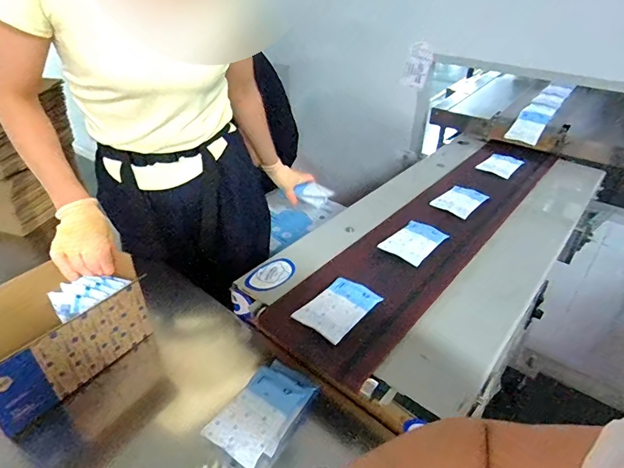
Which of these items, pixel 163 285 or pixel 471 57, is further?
pixel 471 57

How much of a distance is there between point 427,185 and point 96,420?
92.1cm

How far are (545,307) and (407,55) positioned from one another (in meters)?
1.035

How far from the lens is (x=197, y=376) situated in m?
0.957

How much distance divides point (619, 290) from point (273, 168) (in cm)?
121.5

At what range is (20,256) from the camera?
1037 millimetres

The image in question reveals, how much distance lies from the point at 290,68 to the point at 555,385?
4.864 feet

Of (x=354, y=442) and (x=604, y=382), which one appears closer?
(x=354, y=442)

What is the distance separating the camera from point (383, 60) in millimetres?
1310

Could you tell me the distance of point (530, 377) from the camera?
1.460 metres

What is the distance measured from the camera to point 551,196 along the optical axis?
131.9 centimetres

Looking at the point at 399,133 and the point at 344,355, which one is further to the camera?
the point at 399,133

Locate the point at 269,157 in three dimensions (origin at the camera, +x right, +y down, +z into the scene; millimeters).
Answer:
(-113, -203, 1078)

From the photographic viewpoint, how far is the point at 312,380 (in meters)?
0.665

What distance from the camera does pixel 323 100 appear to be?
1517 millimetres

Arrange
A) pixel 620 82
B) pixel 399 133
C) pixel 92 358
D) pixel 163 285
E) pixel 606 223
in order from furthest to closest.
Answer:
pixel 399 133
pixel 606 223
pixel 620 82
pixel 163 285
pixel 92 358

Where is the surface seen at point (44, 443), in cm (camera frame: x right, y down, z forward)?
(-38.6, 30.2, 58.7)

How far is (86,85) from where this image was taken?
670 mm

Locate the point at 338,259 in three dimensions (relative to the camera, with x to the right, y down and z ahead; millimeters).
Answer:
(51, 48, 765)

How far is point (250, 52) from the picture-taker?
1.397 meters

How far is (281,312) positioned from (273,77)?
1.098m

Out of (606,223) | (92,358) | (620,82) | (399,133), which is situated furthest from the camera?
(399,133)
